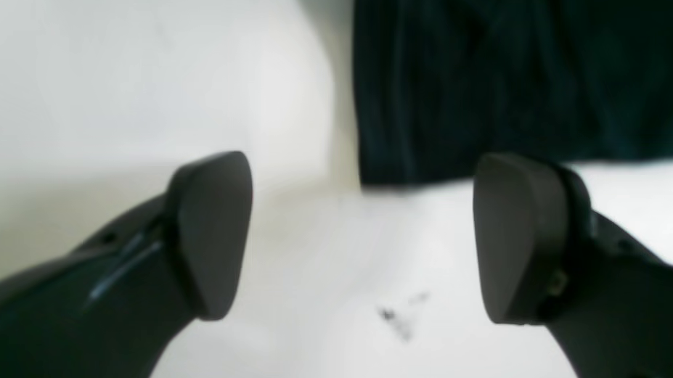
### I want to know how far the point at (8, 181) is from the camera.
12.9cm or so.

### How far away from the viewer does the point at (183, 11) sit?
Looks like 13.8cm.

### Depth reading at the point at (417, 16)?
I'd estimate 13.3cm.

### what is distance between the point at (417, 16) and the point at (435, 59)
My estimate is 1.6cm.

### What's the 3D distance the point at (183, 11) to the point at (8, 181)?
Roughly 7.6cm.

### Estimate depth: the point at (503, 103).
Close to 13.2cm.

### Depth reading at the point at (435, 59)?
Estimated at 13.2cm.

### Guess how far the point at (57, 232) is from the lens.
Its depth is about 12.8cm.

